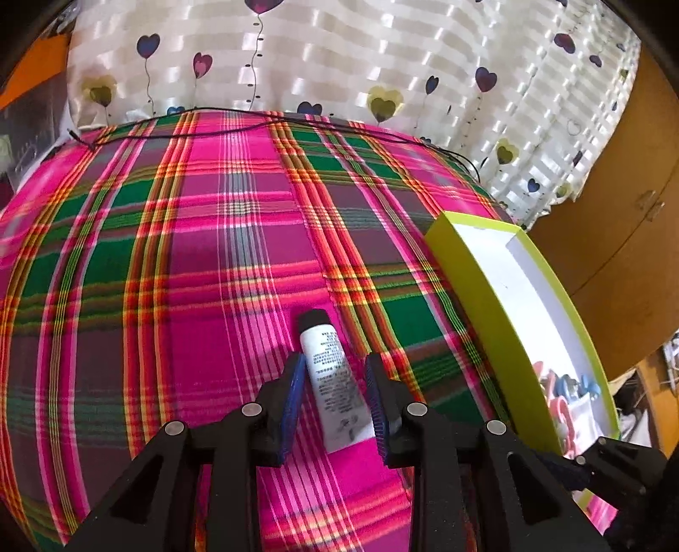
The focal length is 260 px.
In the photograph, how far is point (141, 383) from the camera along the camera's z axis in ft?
0.32

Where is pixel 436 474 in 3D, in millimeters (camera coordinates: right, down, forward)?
(24, 45, 50)

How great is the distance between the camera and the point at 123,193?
0.16 meters

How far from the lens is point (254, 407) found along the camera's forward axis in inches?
3.09

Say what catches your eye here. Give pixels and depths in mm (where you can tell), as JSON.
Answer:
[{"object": "white black-capped tube", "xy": [329, 378], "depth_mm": 120}, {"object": "plaid cloth", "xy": [170, 255], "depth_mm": 143}, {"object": "heart-patterned curtain", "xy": [340, 64]}]

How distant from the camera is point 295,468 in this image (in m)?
0.10

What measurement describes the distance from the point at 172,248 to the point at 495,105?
670mm

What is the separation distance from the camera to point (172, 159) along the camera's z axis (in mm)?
202

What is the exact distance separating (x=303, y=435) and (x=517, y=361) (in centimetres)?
14.0

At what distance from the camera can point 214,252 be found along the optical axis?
0.15m

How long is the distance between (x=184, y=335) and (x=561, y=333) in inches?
13.62

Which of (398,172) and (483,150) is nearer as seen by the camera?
(398,172)

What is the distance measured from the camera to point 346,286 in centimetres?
16.9

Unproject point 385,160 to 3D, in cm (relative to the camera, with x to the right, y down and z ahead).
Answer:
(6.5, -17.8, 31.9)

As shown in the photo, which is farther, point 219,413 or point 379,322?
point 379,322

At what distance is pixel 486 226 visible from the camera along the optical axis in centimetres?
23.8

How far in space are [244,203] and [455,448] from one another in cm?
20.4

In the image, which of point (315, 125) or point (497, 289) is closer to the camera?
point (497, 289)
